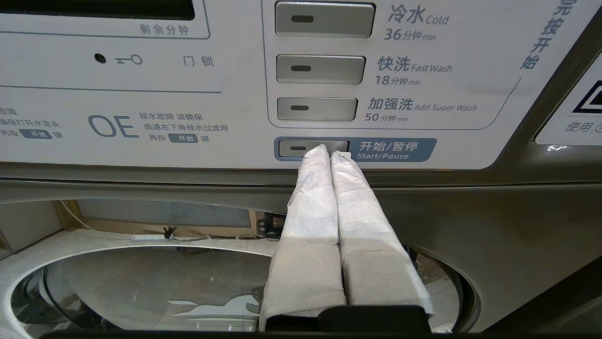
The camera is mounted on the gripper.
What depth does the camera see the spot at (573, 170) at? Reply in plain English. Its depth is about 14.4 cm.
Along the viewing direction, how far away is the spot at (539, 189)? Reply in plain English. Around 15.4 cm.
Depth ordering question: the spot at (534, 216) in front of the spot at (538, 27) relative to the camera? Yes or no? no
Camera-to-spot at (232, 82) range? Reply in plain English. Roughly 10.4 cm.
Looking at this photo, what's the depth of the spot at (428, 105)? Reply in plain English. 11.3 cm, roughly.
